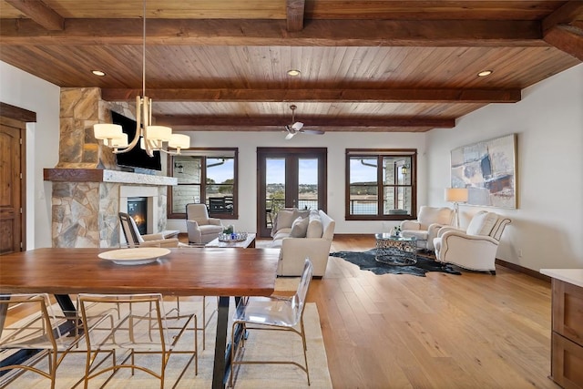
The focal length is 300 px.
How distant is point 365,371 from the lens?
216cm

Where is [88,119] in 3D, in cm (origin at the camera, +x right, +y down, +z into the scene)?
(-314, -116, 469)

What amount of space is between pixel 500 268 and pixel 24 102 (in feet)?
24.7

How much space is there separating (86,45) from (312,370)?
143 inches

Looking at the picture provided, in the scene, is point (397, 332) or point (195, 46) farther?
point (195, 46)

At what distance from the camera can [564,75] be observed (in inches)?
158

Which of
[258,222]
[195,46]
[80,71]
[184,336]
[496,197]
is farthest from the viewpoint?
[258,222]

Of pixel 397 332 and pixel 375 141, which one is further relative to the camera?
pixel 375 141

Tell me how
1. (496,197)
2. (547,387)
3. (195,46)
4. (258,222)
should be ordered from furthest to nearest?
(258,222) > (496,197) > (195,46) > (547,387)

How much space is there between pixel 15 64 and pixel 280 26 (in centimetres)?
348

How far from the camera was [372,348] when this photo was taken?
2469mm

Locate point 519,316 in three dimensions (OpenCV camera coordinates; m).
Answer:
(2.33, 1.24, 3.08)

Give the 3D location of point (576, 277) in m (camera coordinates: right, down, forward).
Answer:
(1.74, 0.51, 1.85)

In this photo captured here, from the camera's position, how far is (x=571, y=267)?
3908 millimetres

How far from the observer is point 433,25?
9.34 feet

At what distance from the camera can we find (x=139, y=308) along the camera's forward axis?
329 centimetres

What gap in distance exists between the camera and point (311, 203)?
8.42 metres

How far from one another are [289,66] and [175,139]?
72.7 inches

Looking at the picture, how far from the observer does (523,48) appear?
3.38m

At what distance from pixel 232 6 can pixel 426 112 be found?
484cm

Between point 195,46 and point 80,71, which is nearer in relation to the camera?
point 195,46

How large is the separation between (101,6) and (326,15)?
2.00 meters

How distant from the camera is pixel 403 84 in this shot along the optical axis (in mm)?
4516
